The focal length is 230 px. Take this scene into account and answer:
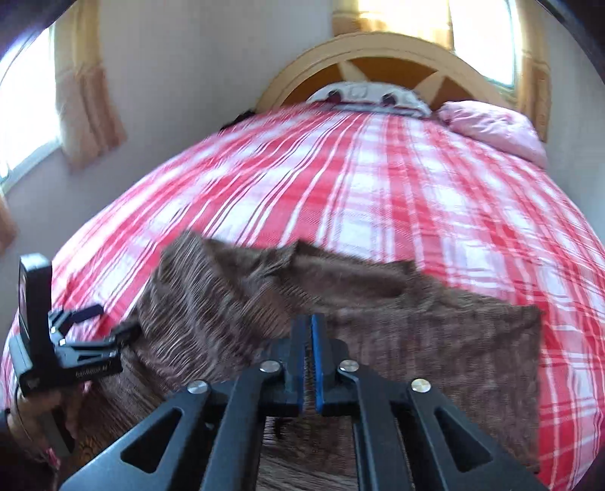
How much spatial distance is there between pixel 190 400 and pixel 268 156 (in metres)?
0.559

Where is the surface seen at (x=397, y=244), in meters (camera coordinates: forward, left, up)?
(0.267, -0.109, 0.020)

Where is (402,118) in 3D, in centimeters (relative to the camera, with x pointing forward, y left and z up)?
(83.8, -42.8, 63.7)

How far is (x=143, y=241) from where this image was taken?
1.054 feet

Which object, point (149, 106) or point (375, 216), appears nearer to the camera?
point (375, 216)

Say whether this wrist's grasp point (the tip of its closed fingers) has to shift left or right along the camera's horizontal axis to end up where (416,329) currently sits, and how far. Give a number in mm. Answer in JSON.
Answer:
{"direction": "right", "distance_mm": 93}

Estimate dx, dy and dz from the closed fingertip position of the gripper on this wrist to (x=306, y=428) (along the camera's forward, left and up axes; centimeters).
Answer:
(0.6, 0.1, -8.2)

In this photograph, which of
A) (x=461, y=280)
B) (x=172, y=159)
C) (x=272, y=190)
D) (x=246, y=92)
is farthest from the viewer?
(x=246, y=92)

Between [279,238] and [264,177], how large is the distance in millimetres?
202

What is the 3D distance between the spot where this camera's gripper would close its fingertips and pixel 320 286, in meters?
0.095

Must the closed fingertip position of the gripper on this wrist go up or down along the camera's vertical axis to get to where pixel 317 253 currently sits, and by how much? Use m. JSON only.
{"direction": "up", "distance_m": 0.045}

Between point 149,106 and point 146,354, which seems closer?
point 146,354

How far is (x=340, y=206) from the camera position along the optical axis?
0.330m

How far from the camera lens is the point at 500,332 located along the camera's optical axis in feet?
0.497

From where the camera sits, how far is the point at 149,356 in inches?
6.94

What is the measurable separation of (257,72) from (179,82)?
0.590 m

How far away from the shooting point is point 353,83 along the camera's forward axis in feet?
3.046

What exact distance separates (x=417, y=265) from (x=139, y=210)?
0.523 metres

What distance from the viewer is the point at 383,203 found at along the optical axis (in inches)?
13.19

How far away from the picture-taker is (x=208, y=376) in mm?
159

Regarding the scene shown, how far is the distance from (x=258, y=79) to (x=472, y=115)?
4.589 feet

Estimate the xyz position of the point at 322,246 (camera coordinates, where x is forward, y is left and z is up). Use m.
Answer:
(0.269, -0.018, 0.017)

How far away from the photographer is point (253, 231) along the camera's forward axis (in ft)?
0.970

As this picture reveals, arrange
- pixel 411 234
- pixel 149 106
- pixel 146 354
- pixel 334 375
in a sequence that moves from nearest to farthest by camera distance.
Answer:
1. pixel 334 375
2. pixel 146 354
3. pixel 411 234
4. pixel 149 106

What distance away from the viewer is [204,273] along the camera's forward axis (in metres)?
0.210

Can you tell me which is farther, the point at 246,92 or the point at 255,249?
the point at 246,92

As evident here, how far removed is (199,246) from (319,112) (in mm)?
1009
